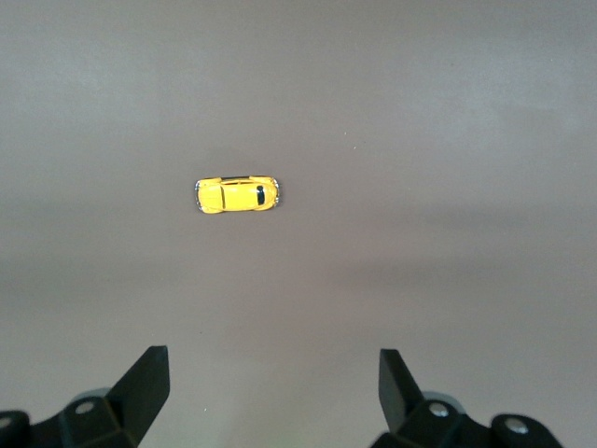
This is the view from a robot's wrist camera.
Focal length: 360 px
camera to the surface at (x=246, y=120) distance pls approximately 18.7 in
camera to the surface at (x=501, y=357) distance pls approximately 22.6 in
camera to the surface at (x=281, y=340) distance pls approximately 21.9 in
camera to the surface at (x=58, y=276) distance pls approximately 20.5 in
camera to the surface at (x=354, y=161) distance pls approximately 19.4 in
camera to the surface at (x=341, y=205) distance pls approximately 20.0 in
